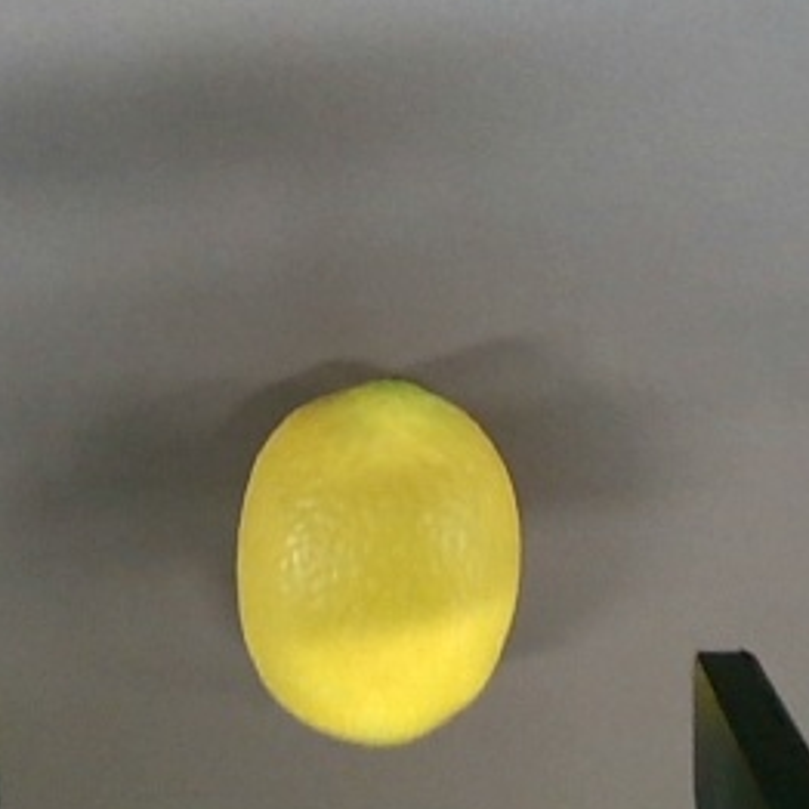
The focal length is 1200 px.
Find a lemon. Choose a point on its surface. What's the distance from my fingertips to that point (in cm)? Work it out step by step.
Where the fingertips would meet: pixel (345, 671), depth: about 16.4 cm
Lemon: pixel (378, 523), depth: about 24.6 cm
Ahead = object depth - fingertip depth = 24.6 - 16.4 = 8.2 cm
Right of the fingertips: about 0.1 cm
Down from the fingertips: about -0.1 cm
Distance = sqrt(ahead^2 + right^2 + down^2) = sqrt(8.2^2 + 0.1^2 + (-0.1)^2) = 8.2 cm
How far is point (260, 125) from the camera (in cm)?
27.7
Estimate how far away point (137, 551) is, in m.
0.306
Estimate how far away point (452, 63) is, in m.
0.272
